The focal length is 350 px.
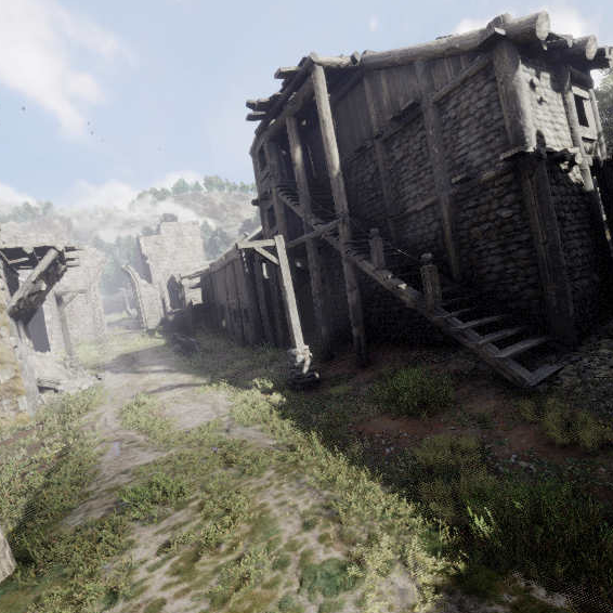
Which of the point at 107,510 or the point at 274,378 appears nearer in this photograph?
the point at 107,510

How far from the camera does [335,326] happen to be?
17009 millimetres

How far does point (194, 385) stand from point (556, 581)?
12.1 metres

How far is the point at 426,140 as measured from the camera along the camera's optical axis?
10870 millimetres

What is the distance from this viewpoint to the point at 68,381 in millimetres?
16532

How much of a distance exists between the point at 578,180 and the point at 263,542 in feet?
37.6

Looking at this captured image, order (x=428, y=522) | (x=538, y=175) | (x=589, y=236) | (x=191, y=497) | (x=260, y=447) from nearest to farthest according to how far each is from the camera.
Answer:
(x=428, y=522) < (x=191, y=497) < (x=260, y=447) < (x=538, y=175) < (x=589, y=236)

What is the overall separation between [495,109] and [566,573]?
985cm

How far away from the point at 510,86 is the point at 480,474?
892 centimetres

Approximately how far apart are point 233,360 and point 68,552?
12493 mm

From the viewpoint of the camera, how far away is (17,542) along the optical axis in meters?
5.46

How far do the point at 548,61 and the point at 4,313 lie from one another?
61.1ft

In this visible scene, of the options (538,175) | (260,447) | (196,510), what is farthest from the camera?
(538,175)

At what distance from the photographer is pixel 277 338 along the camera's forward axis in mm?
18120

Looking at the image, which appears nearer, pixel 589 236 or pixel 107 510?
pixel 107 510

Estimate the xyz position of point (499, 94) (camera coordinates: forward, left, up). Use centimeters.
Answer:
(856, -488, 533)

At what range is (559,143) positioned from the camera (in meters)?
9.03

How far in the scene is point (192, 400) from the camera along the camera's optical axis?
1131 centimetres

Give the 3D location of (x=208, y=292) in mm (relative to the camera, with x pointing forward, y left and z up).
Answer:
(30593, 8488, 1151)

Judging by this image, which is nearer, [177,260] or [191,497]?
[191,497]

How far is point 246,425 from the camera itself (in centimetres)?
820

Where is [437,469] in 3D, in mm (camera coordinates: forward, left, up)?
(4877, -1876, -2343)

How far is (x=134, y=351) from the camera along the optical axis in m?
24.8
